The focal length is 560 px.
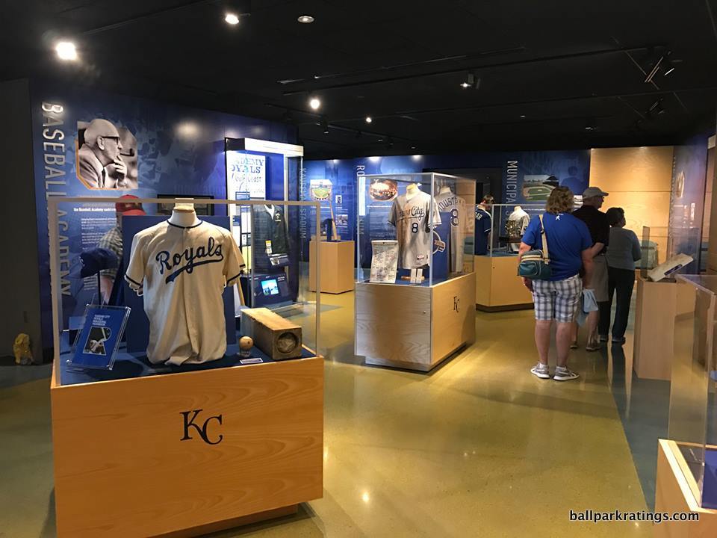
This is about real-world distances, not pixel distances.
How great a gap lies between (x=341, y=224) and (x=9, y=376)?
29.3 ft

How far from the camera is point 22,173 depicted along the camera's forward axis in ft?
17.3

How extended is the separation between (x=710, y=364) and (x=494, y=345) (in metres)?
4.70

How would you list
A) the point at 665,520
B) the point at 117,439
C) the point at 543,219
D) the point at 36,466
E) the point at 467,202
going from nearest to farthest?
the point at 665,520, the point at 117,439, the point at 36,466, the point at 543,219, the point at 467,202

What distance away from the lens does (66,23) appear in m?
4.06

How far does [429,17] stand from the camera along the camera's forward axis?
399 cm

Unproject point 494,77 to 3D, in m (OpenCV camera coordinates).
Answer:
(1.44, -2.03, 5.89)

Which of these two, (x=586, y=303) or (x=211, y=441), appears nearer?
(x=211, y=441)

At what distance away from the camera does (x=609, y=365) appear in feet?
17.7

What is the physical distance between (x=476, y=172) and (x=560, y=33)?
7.68 m

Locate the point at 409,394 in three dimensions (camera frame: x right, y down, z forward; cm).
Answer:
(42, 102, 453)

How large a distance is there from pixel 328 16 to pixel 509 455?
3213 mm

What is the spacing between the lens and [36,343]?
5395mm

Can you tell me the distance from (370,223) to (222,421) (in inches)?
124

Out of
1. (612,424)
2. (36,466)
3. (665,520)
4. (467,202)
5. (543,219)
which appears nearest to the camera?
(665,520)

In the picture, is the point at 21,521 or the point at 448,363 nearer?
the point at 21,521

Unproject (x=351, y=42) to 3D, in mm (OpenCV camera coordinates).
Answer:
(-58, -1860, 4570)

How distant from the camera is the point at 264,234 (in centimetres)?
669

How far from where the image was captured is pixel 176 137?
651cm

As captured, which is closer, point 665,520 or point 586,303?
point 665,520

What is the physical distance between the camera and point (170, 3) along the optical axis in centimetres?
371

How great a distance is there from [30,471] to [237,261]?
1856mm

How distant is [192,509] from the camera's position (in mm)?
2447
